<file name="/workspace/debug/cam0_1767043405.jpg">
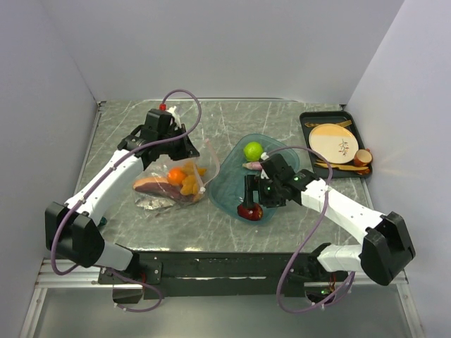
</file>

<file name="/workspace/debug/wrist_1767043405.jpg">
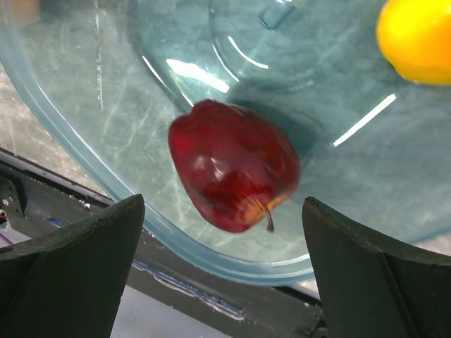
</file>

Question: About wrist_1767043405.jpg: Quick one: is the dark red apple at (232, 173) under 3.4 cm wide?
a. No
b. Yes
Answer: a

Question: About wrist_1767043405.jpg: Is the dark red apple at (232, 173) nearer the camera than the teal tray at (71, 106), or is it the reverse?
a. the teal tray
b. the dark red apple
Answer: b

